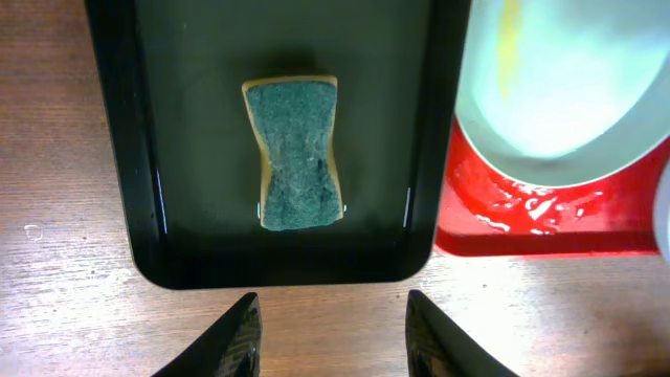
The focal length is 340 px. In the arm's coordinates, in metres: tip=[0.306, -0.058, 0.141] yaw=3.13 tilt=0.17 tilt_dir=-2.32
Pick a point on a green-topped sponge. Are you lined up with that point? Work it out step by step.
Green-topped sponge: pixel (298, 154)
Spot straight below the gripper: (313, 178)
Error right in the picture ≈ -0.008 m
Error up in the picture ≈ 0.016 m
Picture right, in the arm's axes = (cos(yaw), sin(yaw)) = (cos(3.13), sin(3.13)) = (-1.000, 0.012)
Picture up, in the arm's axes = (-sin(yaw), cos(yaw)) = (-0.012, -1.000)
Move = error right × picture right + error up × picture up = -0.008 × (-1.000, 0.012) + 0.016 × (-0.012, -1.000) = (0.008, -0.016) m
New position = tip + move = (0.306, -0.058) + (0.008, -0.016) = (0.314, -0.074) m
Distance to move = √(0.008² + (-0.016)²) = 0.018 m
Lined up (within 0.02 m)? 0.018 < 0.02, so yes
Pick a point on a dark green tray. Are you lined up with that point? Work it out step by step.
Dark green tray: pixel (125, 209)
Spot straight below the gripper: (313, 178)
Error right in the picture ≈ -0.106 m
Error up in the picture ≈ -0.011 m
Picture right, in the arm's axes = (cos(yaw), sin(yaw)) = (cos(3.13), sin(3.13)) = (-1.000, 0.012)
Picture up, in the arm's axes = (-sin(yaw), cos(yaw)) = (-0.012, -1.000)
Move = error right × picture right + error up × picture up = -0.106 × (-1.000, 0.012) + (-0.011) × (-0.012, -1.000) = (0.106, 0.010) m
New position = tip + move = (0.306, -0.058) + (0.106, 0.010) = (0.412, -0.048) m
Distance to move = √(0.106² + 0.010²) = 0.106 m
Lined up (within 0.02 m)? 0.106 ≥ 0.02, so no
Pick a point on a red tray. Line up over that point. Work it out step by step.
Red tray: pixel (544, 226)
Spot straight below the gripper: (313, 178)
Error right in the picture ≈ 0.193 m
Error up in the picture ≈ -0.056 m
Picture right, in the arm's axes = (cos(yaw), sin(yaw)) = (cos(3.13), sin(3.13)) = (-1.000, 0.012)
Picture up, in the arm's axes = (-sin(yaw), cos(yaw)) = (-0.012, -1.000)
Move = error right × picture right + error up × picture up = 0.193 × (-1.000, 0.012) + (-0.056) × (-0.012, -1.000) = (-0.192, 0.058) m
New position = tip + move = (0.306, -0.058) + (-0.192, 0.058) = (0.114, 0.000) m
Distance to move = √((-0.192)² + 0.058²) = 0.201 m
Lined up before moving (within 0.02 m)? 0.201 ≥ 0.02, so no
